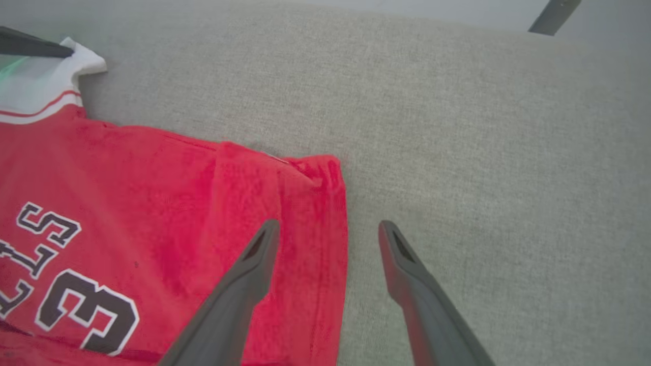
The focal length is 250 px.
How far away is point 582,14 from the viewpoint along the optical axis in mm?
430

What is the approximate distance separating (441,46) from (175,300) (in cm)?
29.6

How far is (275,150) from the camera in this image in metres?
0.197

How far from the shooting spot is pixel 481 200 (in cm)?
17.9

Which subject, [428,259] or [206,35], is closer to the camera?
[428,259]

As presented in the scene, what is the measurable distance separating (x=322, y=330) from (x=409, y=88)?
196 millimetres

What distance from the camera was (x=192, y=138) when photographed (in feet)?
0.663

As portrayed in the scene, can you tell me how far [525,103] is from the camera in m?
0.202

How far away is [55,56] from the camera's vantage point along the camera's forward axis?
0.242m

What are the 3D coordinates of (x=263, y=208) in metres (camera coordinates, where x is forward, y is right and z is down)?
(0.158, -0.038, 0.017)

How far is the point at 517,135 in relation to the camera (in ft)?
0.634

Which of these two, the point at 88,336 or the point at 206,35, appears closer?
the point at 88,336

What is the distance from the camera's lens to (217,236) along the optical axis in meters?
0.158

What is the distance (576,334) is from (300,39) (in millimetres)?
312

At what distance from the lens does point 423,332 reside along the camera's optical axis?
0.211 feet

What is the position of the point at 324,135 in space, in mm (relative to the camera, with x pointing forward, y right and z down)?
(200, 0, -37)

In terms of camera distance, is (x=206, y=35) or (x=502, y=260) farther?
(x=206, y=35)

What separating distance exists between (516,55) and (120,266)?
0.370 metres

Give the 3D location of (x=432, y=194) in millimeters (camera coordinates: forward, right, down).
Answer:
(182, 79, 9)

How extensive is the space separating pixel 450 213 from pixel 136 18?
374mm

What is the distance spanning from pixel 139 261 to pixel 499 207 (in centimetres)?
26.0
